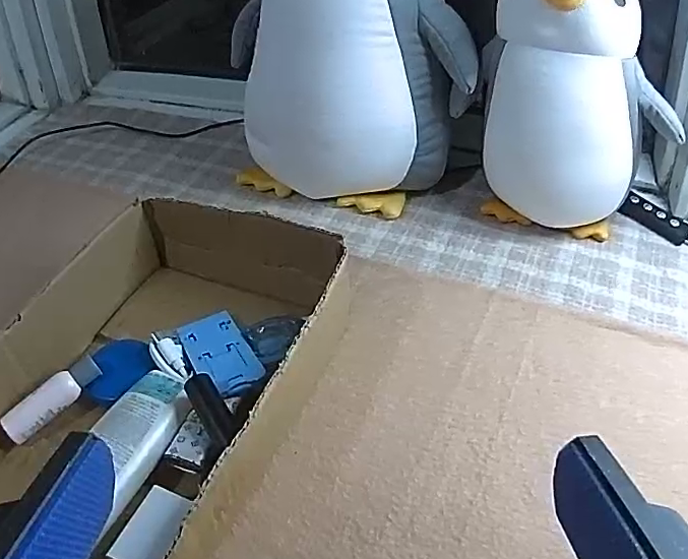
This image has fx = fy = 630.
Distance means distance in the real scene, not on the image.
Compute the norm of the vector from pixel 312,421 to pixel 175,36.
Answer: 51.7 centimeters.
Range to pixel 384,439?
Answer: 35.1 centimeters.
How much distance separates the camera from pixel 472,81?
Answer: 44.6 centimeters.
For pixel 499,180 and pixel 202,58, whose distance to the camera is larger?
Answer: Pixel 202,58.
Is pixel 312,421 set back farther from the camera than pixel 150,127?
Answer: No.
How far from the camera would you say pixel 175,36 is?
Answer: 67.9 centimeters.
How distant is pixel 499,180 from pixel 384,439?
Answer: 22.9 centimeters.
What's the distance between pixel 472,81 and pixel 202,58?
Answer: 36.8 centimeters.
